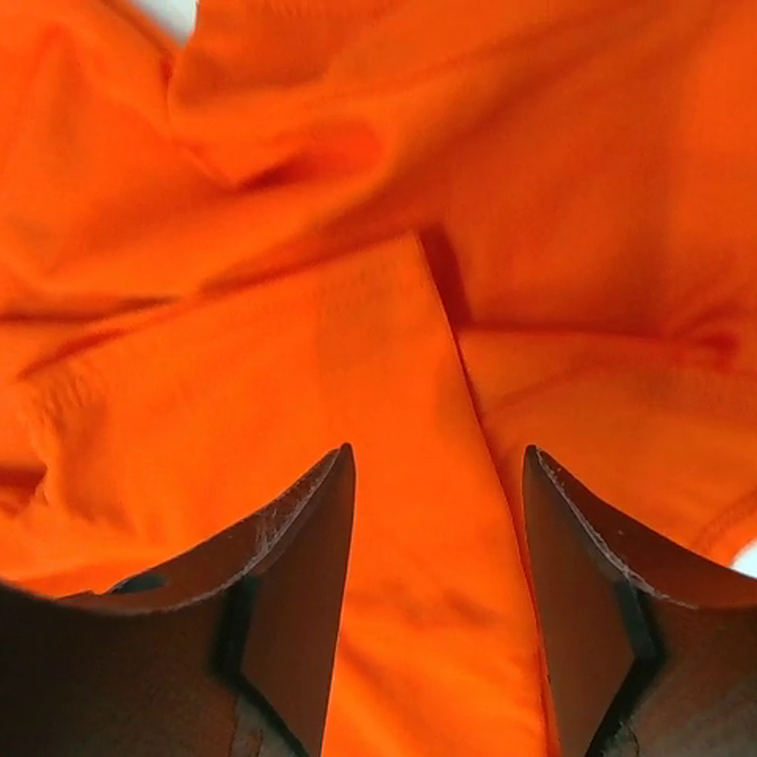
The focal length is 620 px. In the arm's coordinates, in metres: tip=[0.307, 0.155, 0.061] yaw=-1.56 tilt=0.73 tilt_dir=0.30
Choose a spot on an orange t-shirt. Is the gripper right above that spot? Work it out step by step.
Orange t-shirt: pixel (439, 235)
Going straight down, the gripper lands at: (467, 430)
Gap right in the picture ≈ -0.007 m
Gap up in the picture ≈ 0.056 m
Picture right, in the arm's axes = (cos(yaw), sin(yaw)) = (cos(-1.56), sin(-1.56)) = (0.011, -1.000)
Picture up, in the arm's axes = (-sin(yaw), cos(yaw)) = (1.000, 0.011)
Move = gap right × picture right + gap up × picture up = -0.007 × (0.011, -1.000) + 0.056 × (1.000, 0.011) = (0.056, 0.008) m
Goal = tip + move = (0.307, 0.155) + (0.056, 0.008) = (0.363, 0.163) m
Distance to move = √(0.056² + 0.008²) = 0.057 m
Lined up (within 0.02 m)? 0.057 ≥ 0.02, so no
